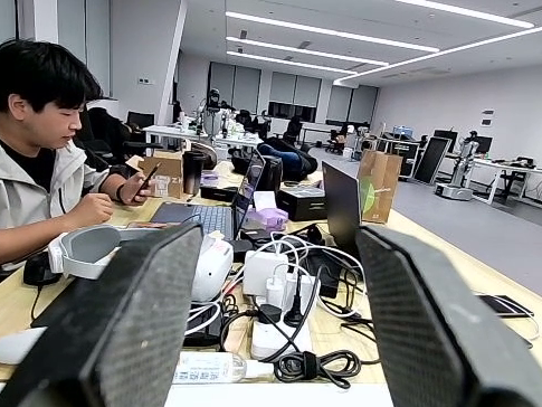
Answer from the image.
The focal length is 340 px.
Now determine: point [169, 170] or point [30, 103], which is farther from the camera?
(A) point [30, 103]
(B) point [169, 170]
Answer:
(B) point [169, 170]
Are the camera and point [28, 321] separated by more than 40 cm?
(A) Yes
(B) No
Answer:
(A) Yes
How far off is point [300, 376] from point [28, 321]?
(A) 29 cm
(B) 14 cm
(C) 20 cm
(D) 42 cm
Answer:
(D) 42 cm
